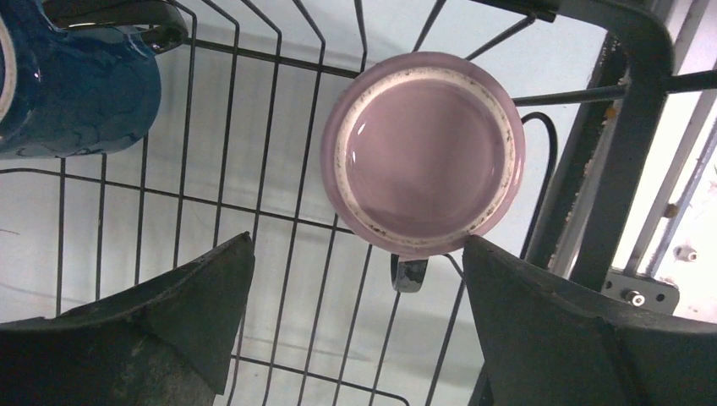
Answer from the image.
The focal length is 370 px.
Prompt: depth of the spot at pixel column 670, row 266
(in metres)
Response: 0.261 meters

Prompt: Tell me how far it is between the spot at pixel column 351, row 385 and the spot at pixel column 366, row 280. (in metres)
Response: 0.091 meters

Prompt: Measure the straight-line distance from the spot at pixel column 195, row 17 to the spot at pixel column 670, row 266. (in metres)
Response: 0.365 meters

Prompt: Has the spot at pixel column 19, row 285 got more than 0.2 meters of space between it and the camera? (Y/N)
Response: Y

Prompt: How far from the camera would you say the spot at pixel column 448, row 187 is? (in metres)
Response: 0.144 meters

Prompt: Out of the spot at pixel column 544, row 125 and the spot at pixel column 351, row 385, which one is the farther away?
Response: The spot at pixel column 351, row 385

Prompt: the depth at the spot at pixel column 195, row 17? (in metres)
Response: 0.222 meters

